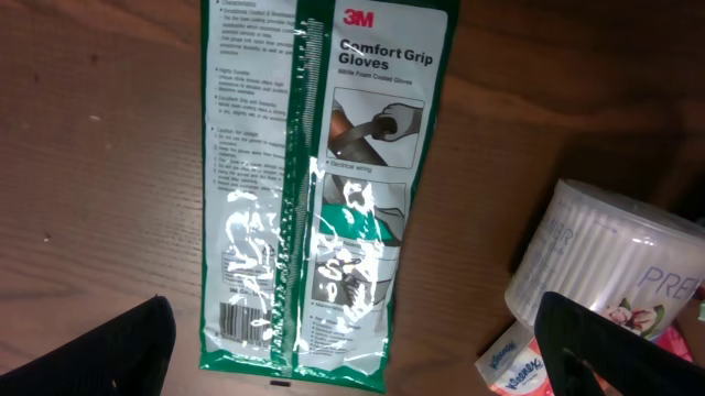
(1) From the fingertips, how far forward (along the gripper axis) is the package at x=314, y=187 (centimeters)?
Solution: Looks like 12.2 centimeters.
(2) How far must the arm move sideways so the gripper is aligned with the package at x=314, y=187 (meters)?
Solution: It comes to 0.021 meters to the left.
